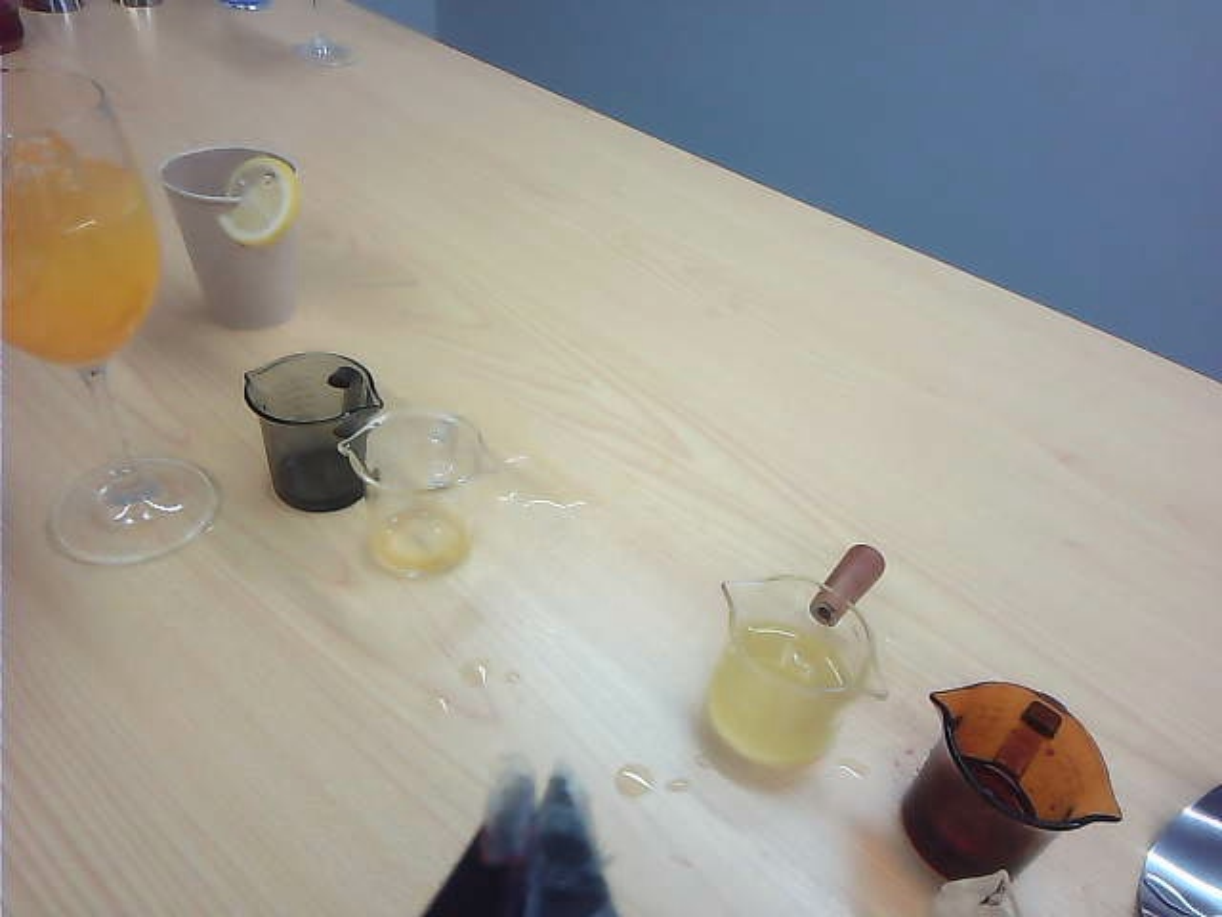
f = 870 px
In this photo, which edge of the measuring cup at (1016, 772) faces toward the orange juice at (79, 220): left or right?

Left.

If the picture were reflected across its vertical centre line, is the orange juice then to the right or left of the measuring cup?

Right.

